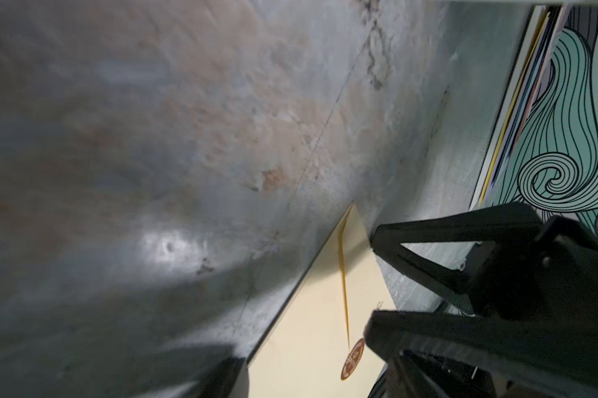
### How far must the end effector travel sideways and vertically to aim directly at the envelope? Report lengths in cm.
0.1 cm left, then 5.3 cm down

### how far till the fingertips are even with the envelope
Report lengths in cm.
3.7 cm

